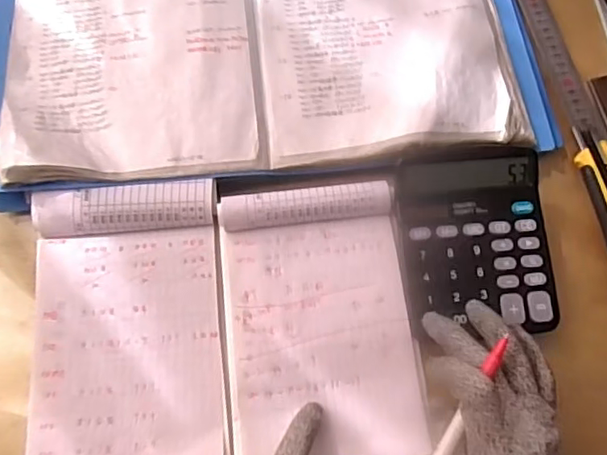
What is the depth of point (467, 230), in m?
0.423
